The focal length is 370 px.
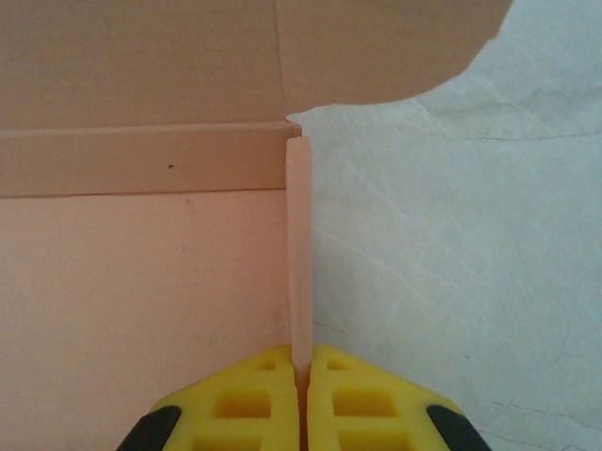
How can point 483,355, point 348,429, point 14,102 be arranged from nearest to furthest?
point 348,429
point 14,102
point 483,355

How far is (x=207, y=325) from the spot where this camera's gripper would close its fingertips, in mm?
44

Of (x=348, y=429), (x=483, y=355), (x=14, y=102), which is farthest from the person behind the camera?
(x=483, y=355)

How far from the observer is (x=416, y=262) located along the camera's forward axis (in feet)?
0.415

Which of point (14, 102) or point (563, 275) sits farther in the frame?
point (563, 275)

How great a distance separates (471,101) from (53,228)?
0.159m

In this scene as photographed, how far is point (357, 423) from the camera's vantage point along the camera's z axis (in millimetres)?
59

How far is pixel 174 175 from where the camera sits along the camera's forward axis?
0.388 ft

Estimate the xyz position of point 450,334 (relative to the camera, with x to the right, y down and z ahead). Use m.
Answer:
(0.051, 0.036, 0.122)

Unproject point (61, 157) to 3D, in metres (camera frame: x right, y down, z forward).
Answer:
(-0.069, -0.020, 0.107)

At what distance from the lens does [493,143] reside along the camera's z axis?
0.433 feet

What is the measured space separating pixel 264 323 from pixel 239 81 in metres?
0.078

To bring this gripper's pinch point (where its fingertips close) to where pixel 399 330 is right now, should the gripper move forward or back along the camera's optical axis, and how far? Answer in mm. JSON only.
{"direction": "forward", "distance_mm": 30}

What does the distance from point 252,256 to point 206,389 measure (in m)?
0.061

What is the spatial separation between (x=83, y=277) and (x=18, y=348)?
0.032 metres

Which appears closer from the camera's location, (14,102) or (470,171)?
(14,102)

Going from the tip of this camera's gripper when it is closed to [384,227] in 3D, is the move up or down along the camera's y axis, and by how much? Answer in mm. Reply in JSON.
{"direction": "up", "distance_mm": 35}

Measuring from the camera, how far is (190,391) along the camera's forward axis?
6.9 cm

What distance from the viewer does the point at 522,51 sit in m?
0.137

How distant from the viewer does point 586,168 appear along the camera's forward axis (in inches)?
5.09

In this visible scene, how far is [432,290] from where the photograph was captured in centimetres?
12.5

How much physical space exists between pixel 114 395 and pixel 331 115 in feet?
0.402

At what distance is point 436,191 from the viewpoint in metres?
0.130

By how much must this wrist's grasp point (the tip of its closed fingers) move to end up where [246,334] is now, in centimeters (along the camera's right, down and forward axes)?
(-1.8, 0.1, 3.1)

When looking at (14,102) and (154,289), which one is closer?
(14,102)

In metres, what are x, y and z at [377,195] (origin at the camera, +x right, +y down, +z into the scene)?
(0.029, -0.011, 0.131)
